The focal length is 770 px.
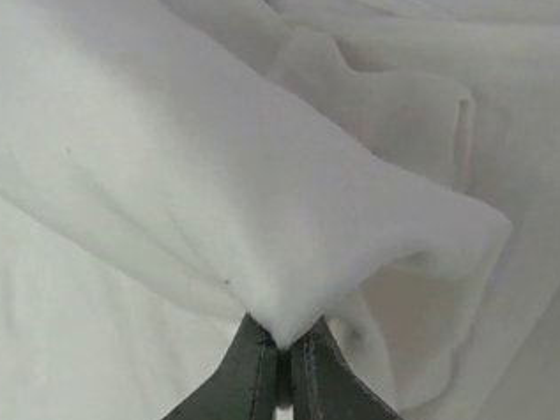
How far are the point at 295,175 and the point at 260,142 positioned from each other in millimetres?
11

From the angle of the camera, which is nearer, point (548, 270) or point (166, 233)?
point (166, 233)

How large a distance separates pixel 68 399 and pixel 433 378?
129 millimetres

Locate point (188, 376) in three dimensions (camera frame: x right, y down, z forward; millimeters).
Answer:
(-30, 55, 249)

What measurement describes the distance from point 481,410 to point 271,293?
0.13m

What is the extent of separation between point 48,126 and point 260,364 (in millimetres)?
86

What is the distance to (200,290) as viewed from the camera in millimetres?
150

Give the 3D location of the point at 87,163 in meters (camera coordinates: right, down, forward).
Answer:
(-0.040, -0.010, 0.159)

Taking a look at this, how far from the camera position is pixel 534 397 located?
0.741 feet

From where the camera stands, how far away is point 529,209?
0.773 ft

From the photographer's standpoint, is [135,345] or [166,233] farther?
[135,345]

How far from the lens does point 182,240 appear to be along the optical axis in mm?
145

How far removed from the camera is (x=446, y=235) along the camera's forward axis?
143 mm

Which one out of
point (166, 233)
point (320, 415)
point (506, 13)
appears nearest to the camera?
point (320, 415)

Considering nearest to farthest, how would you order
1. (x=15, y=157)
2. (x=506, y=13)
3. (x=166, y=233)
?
1. (x=166, y=233)
2. (x=15, y=157)
3. (x=506, y=13)

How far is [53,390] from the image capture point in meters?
0.27

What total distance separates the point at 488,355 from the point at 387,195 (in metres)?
0.11

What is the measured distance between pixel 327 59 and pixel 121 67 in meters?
0.13

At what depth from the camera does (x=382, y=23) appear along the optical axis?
27.0 cm

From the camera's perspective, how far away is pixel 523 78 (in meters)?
0.24

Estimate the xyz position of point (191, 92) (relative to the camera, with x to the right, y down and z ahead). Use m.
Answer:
(-0.018, -0.023, 0.155)

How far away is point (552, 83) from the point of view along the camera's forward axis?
9.33 inches

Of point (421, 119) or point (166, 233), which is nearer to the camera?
point (166, 233)
